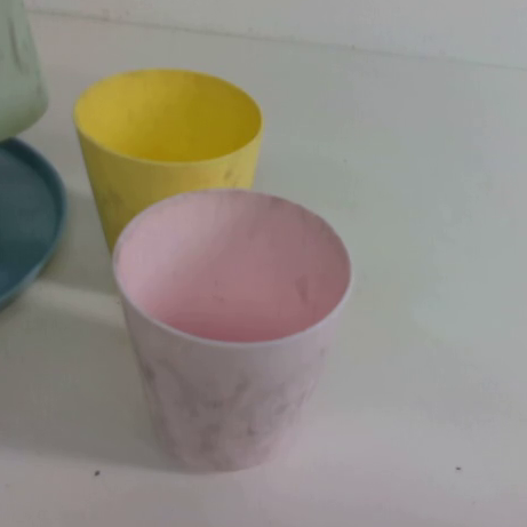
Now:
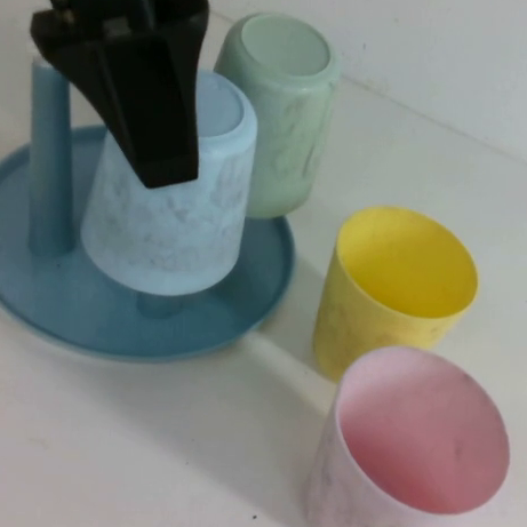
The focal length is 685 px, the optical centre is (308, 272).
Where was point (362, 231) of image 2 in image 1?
[113, 109]
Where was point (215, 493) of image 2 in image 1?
[37, 467]
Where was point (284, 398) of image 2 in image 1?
[98, 336]
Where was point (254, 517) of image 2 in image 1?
[97, 473]
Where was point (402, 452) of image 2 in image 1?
[250, 329]
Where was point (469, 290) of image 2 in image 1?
[254, 125]
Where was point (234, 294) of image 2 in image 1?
[0, 250]
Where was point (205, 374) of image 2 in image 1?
out of view
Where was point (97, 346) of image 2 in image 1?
out of view
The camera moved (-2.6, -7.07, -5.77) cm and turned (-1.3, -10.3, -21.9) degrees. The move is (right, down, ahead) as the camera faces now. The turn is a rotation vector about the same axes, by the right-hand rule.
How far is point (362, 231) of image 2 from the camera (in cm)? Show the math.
In image 1: (113, 109)
Lens distortion: small
With the camera's turn undone = (113, 109) rotated by (1.3, 10.3, 21.9) degrees = (313, 60)
Parallax in y = 60 − 231 = -171 px
Pixels from centre = 60 − 272 = -212 px
Depth = (focal length × move down − pixels from centre × move ahead) ÷ parallax = (685 × (-7.07) − (-212) × (-5.77)) ÷ (-171) = (-4842.95 − 1223.24) ÷ (-171) = -6066.19 ÷ (-171) = 35.5 cm
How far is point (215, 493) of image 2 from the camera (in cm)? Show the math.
In image 1: (37, 467)
Lens distortion: small
With the camera's turn undone = (37, 467) rotated by (1.3, 10.3, 21.9) degrees = (124, 354)
Parallax in y = 354 − 493 = -139 px
Pixels from centre = 354 − 272 = 82 px
Depth = (focal length × move down − pixels from centre × move ahead) ÷ parallax = (685 × (-7.07) − 82 × (-5.77)) ÷ (-139) = (-4842.95 − (-473.14)) ÷ (-139) = -4369.81 ÷ (-139) = 31.4 cm
